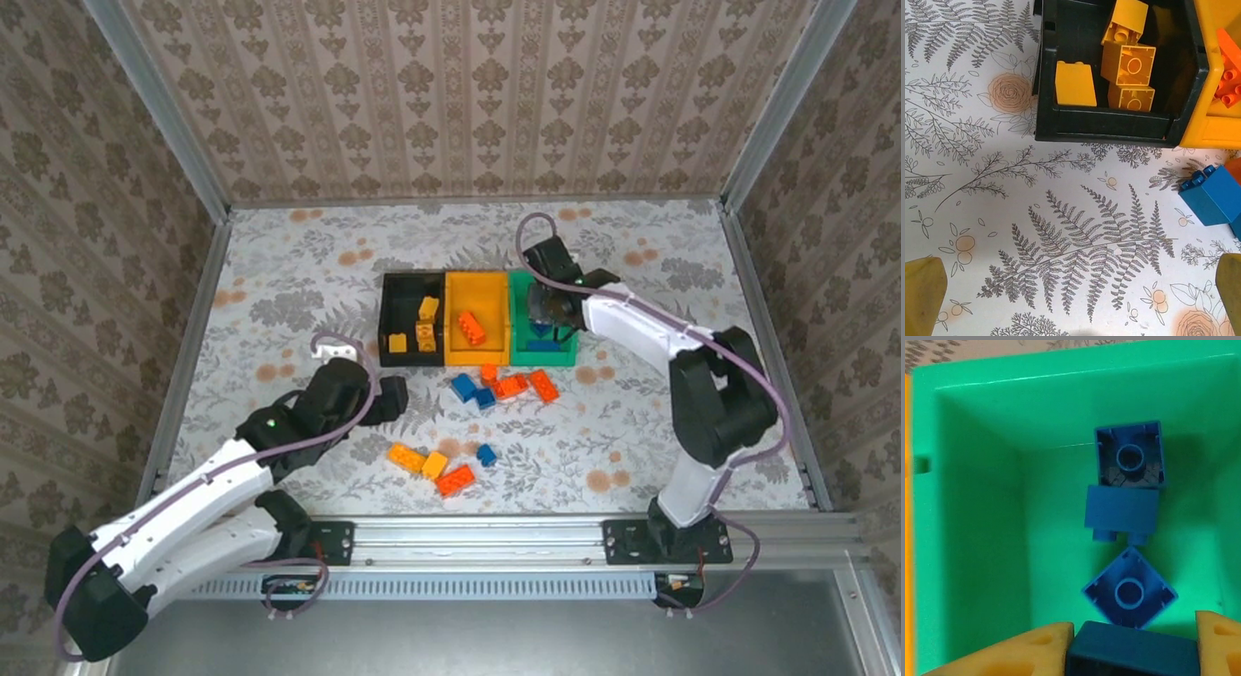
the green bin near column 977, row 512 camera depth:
13.6 cm
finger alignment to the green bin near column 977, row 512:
5.8 cm left / 1.0 cm up
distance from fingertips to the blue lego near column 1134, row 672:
2.0 cm
